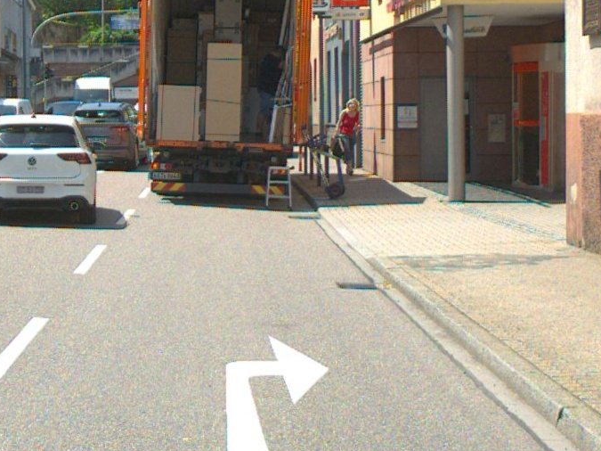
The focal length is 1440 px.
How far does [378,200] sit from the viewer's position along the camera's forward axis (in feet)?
79.6

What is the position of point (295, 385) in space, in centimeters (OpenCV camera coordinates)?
(-4, 89, 853)

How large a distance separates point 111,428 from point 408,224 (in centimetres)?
1306

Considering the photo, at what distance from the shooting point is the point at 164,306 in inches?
465

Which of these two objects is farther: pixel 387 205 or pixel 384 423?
pixel 387 205

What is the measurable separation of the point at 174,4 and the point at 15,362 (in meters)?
23.5

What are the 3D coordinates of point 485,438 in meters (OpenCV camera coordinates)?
(0.90, 1.00, 7.35)

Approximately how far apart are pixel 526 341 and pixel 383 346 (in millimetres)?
983

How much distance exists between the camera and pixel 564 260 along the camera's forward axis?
14.6 meters

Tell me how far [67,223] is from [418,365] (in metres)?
11.0

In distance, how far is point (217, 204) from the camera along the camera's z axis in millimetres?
24350

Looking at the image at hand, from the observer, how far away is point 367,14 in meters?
32.9

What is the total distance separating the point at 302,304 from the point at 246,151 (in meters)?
13.3

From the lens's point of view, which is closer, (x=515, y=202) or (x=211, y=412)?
(x=211, y=412)

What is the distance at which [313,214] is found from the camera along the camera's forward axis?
23010 mm

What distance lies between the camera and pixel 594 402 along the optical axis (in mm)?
7728

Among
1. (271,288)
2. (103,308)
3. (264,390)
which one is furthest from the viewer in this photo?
(271,288)

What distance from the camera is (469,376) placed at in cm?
907

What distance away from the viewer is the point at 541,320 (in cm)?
1062

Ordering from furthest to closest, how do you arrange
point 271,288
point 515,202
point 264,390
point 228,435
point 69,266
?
point 515,202
point 69,266
point 271,288
point 264,390
point 228,435

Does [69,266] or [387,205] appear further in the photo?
[387,205]

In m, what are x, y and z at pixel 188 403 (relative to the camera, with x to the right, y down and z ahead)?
(-0.62, 0.93, 7.93)

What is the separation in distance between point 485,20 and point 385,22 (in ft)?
14.2
